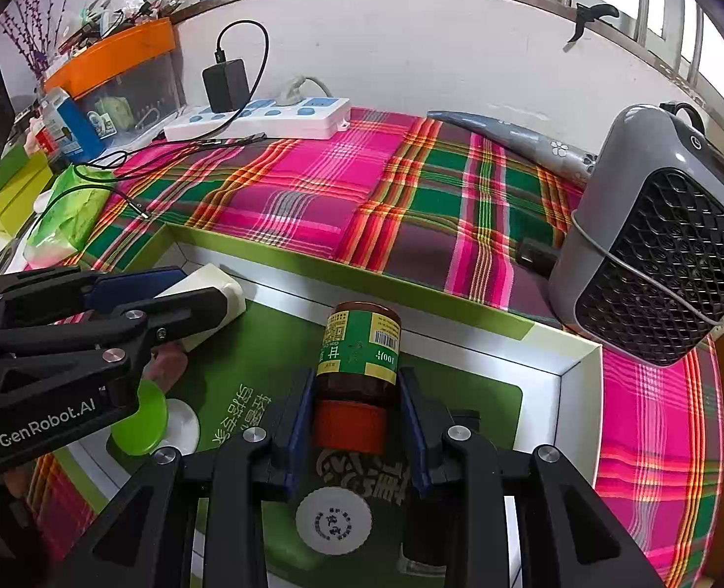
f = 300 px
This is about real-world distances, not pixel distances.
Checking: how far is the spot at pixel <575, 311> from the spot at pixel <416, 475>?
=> 11.6 centimeters
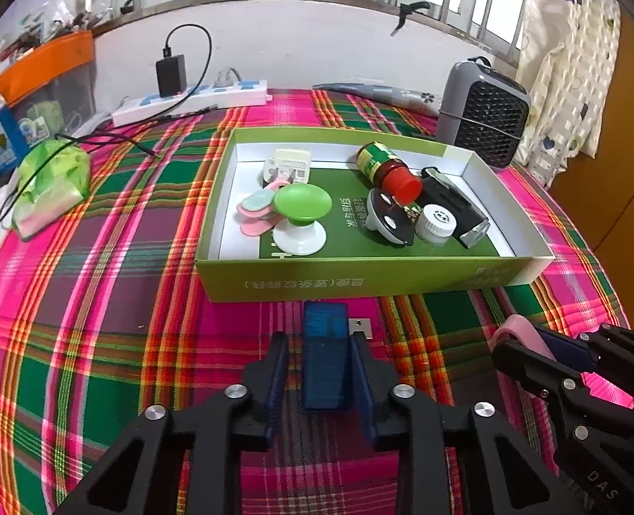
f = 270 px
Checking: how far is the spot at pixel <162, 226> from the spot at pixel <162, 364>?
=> 10.2 centimeters
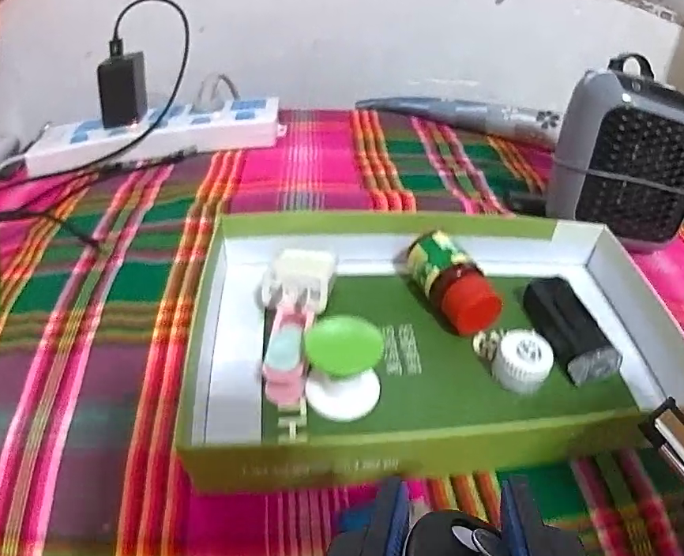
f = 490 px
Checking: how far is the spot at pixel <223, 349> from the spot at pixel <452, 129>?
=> 36.9 centimeters
